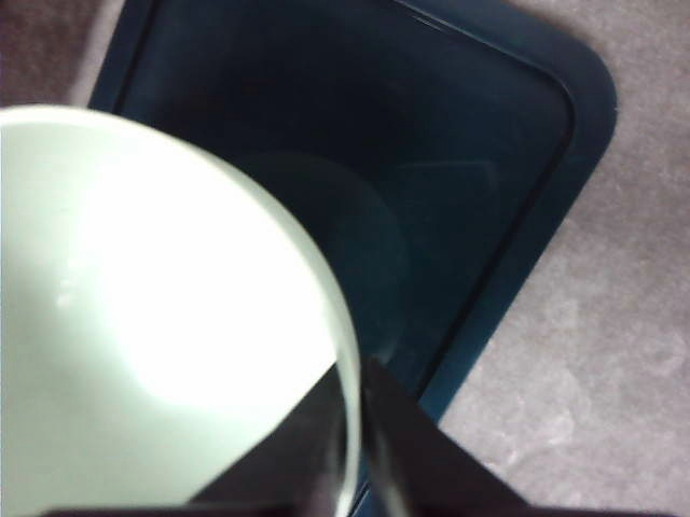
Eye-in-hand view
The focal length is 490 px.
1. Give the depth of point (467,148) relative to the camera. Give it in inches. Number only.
6.1
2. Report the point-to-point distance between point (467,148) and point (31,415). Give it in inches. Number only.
6.2
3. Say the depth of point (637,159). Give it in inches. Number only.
5.9
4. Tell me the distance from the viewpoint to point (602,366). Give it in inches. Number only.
6.4
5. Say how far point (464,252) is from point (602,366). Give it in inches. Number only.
2.3
